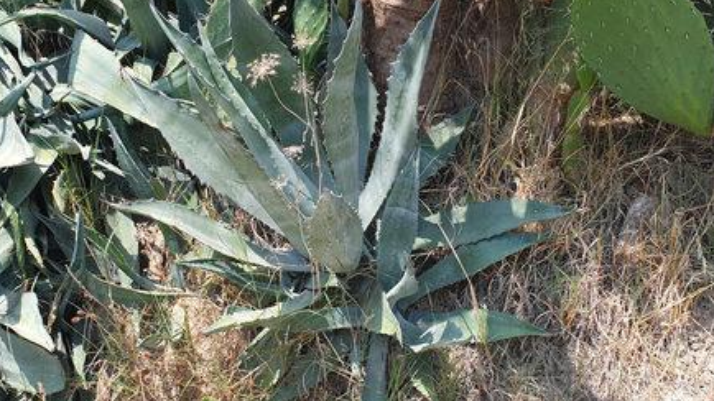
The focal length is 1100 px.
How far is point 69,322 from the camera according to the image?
253 centimetres

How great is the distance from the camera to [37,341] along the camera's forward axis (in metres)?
2.33

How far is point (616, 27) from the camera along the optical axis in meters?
2.24

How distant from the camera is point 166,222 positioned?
237 cm

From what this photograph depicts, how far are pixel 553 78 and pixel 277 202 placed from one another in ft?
2.38

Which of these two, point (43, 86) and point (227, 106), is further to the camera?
point (43, 86)

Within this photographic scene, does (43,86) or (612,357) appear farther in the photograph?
(43,86)

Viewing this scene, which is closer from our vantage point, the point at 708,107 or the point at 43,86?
the point at 708,107

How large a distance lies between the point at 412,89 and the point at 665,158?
618 millimetres

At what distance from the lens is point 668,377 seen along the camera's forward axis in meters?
2.27

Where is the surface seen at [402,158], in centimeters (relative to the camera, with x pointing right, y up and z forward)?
(9, 9, 232)

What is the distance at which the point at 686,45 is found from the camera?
7.31ft

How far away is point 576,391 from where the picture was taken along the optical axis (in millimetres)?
2291

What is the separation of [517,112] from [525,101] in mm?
53

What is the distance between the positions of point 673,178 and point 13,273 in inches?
59.0

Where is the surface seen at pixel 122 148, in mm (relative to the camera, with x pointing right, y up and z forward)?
(-536, 119, 2507)

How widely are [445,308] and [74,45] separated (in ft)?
3.59

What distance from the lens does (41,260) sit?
8.21ft

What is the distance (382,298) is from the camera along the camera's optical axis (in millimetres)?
2271

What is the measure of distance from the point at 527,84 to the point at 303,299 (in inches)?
29.5

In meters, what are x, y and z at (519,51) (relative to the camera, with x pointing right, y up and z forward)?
(0.38, 0.35, 2.61)
